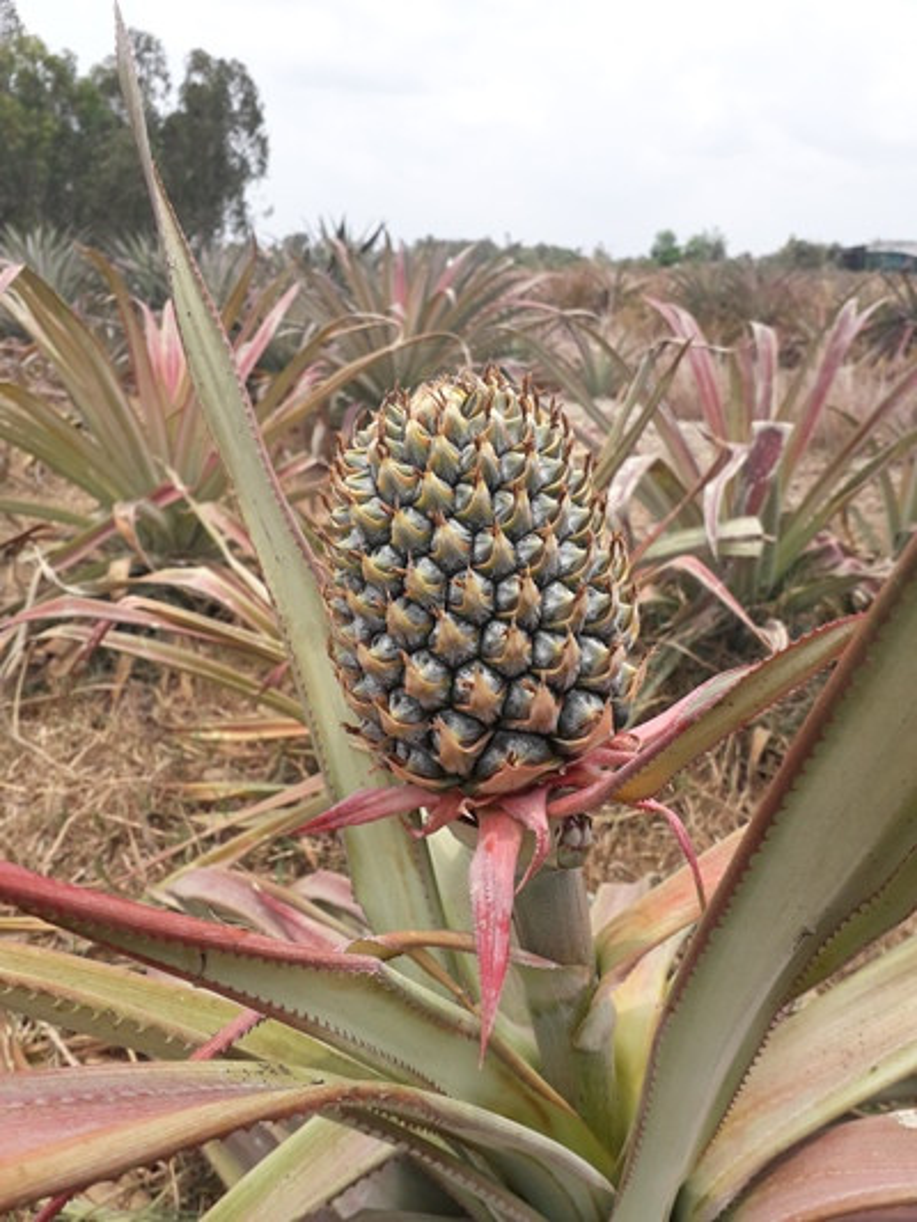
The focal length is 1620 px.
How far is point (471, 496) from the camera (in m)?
0.614
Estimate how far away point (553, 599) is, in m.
0.620
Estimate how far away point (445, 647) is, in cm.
61.3
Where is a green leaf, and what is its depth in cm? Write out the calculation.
Location: (283, 565)
Edges: (118, 14), (406, 922)
Span in the image = √((406 - 118)² + (922 - 14)²) = 953 px
Real span ≈ 41.7 cm
Depth = focal length · real span / span in the image = 1620 · 41.7 / 953 = 70.9 cm
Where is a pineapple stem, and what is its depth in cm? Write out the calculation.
Location: (567, 993)
Edges: (544, 867), (597, 1133)
Span in the image = √((597 - 544)² + (1133 - 867)²) = 271 px
Real span ≈ 11.2 cm
Depth = focal length · real span / span in the image = 1620 · 11.2 / 271 = 67.0 cm
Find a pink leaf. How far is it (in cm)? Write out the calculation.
Location: (494, 906)
Edges: (482, 1060), (498, 810)
Span in the image = √((498 - 482)² + (1060 - 810)²) = 251 px
Real span ≈ 9.0 cm
Depth = focal length · real span / span in the image = 1620 · 9.0 / 251 = 58.1 cm
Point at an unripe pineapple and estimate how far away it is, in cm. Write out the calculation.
Location: (475, 585)
Edges: (448, 379), (498, 792)
Span in the image = √((498 - 448)² + (792 - 379)²) = 416 px
Real span ≈ 15.9 cm
Depth = focal length · real span / span in the image = 1620 · 15.9 / 416 = 61.9 cm
